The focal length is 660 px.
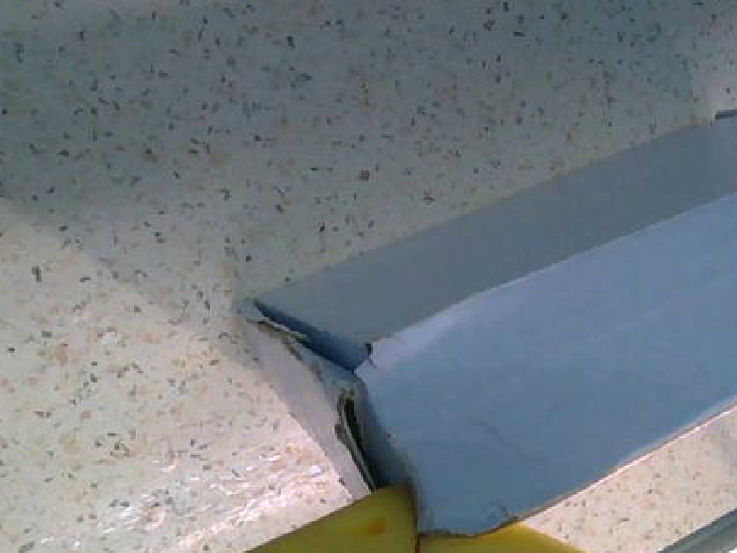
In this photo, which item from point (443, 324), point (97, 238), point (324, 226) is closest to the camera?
point (443, 324)

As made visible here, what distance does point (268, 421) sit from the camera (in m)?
0.220

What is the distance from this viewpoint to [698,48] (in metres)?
0.262

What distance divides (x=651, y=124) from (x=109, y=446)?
0.229 m

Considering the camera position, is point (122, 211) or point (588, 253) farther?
point (122, 211)

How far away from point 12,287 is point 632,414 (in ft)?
0.573

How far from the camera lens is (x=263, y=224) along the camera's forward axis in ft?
0.705

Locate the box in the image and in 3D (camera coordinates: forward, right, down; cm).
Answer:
(629,326), at (9.8, 4.0, 0.8)

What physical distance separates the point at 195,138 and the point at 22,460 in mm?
109

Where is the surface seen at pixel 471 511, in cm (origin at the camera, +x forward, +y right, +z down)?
(8.3, 1.3, 3.0)

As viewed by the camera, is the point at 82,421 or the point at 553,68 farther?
the point at 553,68

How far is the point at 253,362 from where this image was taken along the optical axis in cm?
21.7

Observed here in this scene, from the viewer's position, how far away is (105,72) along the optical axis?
198 millimetres

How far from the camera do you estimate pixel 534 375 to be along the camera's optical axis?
93 millimetres

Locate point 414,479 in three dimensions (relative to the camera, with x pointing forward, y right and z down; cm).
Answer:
(8.5, 0.6, 2.6)

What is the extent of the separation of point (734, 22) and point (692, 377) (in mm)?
234

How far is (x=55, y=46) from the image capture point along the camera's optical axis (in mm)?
193

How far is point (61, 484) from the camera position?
0.203 metres
